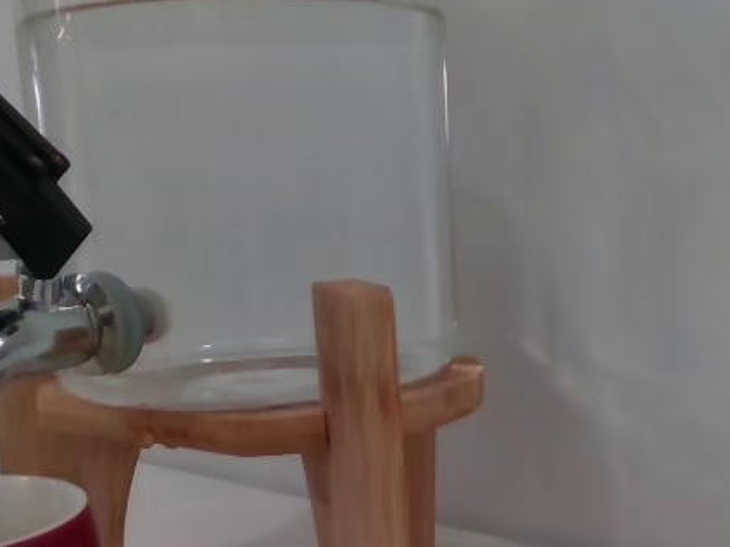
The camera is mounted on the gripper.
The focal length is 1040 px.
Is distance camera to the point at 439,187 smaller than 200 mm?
no
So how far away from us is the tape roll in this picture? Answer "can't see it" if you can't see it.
can't see it
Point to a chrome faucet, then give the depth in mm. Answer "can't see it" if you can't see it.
40,333, 325 mm
